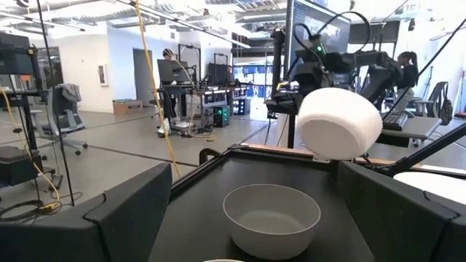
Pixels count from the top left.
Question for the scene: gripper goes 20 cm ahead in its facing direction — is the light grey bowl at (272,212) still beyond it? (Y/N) Y
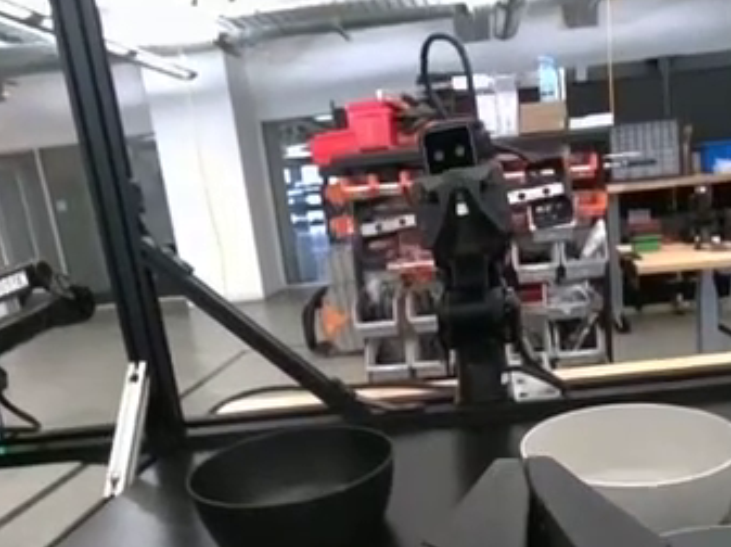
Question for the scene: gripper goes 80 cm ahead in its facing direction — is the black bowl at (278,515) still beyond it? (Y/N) N
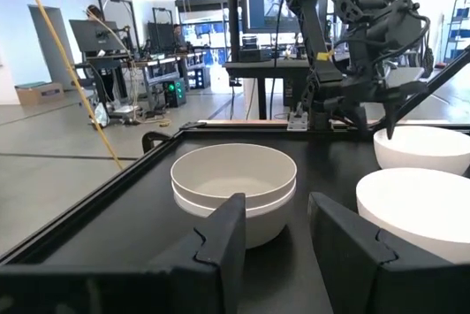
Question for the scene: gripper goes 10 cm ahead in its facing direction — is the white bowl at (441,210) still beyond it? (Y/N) Y
